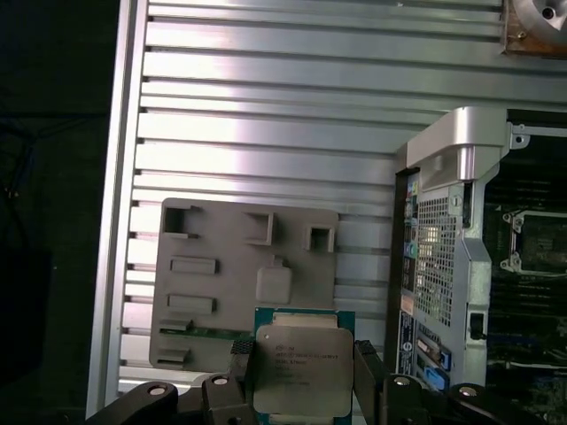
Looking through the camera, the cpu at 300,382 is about 15 centimeters away.
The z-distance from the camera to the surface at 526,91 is 44 centimeters.
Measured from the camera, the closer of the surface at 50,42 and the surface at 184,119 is the surface at 184,119.
